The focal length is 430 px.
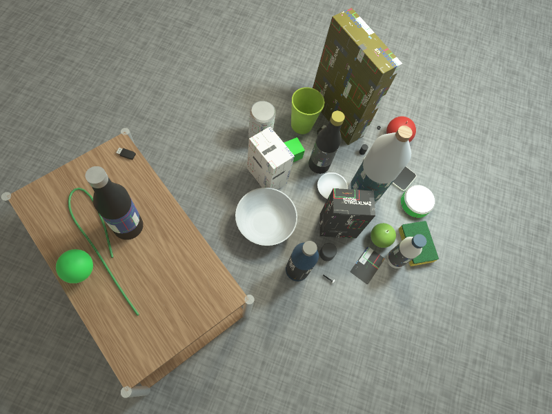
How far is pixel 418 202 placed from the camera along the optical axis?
114.7 centimetres

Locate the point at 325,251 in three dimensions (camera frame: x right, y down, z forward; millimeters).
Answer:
(122, 110, 1072)

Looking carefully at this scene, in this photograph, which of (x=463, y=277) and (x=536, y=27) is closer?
(x=463, y=277)

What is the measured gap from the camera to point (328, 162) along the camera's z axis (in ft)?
3.723

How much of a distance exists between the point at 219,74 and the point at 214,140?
226 millimetres

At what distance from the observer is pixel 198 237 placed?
2.905ft

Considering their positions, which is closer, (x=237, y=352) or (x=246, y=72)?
(x=237, y=352)

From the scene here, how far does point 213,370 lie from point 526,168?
1.034m

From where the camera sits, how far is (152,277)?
84.7 centimetres

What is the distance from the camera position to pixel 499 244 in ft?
3.813

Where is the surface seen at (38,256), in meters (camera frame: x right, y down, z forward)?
(-0.564, 0.117, 1.034)

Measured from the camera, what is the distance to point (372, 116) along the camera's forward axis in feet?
3.771

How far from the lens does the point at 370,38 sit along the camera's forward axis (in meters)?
0.985

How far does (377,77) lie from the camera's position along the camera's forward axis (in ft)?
3.186

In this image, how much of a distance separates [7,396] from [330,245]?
0.781m

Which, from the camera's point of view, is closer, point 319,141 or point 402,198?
point 319,141

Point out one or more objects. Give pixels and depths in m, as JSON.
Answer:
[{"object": "bowl", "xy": [330, 183], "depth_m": 1.179}, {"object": "bottle", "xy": [114, 204], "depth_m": 0.730}, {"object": "box", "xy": [269, 159], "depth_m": 1.018}, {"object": "can", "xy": [261, 117], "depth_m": 1.097}]

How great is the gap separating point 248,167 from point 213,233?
0.203m
